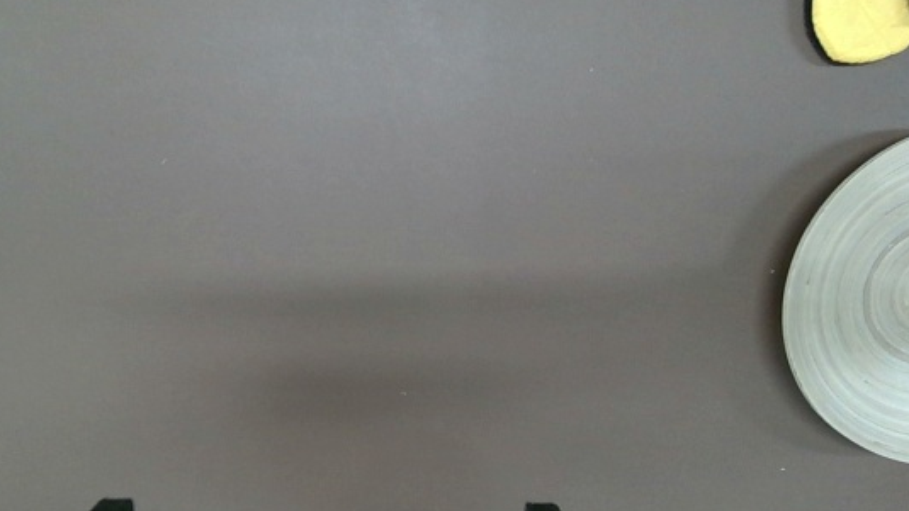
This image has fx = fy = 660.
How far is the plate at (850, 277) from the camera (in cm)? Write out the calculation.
Actual size ≈ 23.3 cm
Edge pixels: (846, 179), (846, 437)
Size in pixels = 437 - 179 = 258 px
Depth = focal length * actual size / size in pixels = 660 * 23.3 / 258 = 59.6 cm
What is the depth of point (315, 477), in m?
0.612
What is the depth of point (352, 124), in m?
0.554
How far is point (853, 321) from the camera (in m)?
0.570
